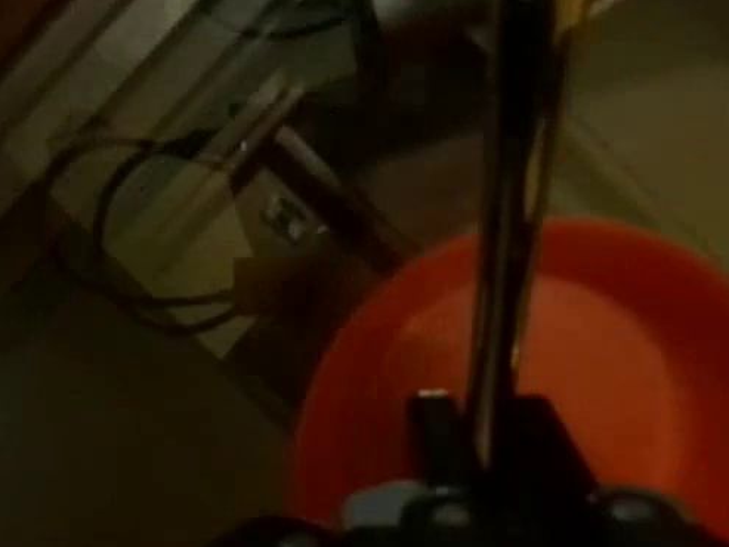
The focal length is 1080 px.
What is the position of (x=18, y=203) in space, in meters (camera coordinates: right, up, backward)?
(-0.115, 0.023, -0.356)

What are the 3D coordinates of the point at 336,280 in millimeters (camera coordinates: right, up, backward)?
(-10, -2, -369)

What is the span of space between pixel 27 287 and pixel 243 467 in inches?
3.83

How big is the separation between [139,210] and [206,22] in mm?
65

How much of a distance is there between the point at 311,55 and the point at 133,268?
0.092 meters

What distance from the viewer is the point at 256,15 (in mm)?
354

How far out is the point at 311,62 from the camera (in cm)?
35.8

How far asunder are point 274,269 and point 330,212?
0.089 ft

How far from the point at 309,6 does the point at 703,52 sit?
0.415 feet

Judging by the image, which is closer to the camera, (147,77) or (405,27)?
(405,27)

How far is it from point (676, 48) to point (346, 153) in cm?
11.0

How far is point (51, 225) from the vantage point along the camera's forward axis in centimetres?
35.9

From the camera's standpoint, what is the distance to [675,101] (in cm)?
36.4

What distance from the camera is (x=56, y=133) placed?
1.156 ft

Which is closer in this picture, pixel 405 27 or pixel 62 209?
pixel 405 27

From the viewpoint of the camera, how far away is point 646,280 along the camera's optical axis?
265 millimetres

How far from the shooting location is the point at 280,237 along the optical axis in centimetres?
36.6

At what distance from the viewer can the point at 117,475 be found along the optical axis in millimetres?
376

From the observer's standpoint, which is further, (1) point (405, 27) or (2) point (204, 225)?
(2) point (204, 225)

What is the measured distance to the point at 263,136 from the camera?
36.1 cm

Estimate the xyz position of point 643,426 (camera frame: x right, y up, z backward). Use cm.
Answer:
(7.4, -4.1, -29.1)
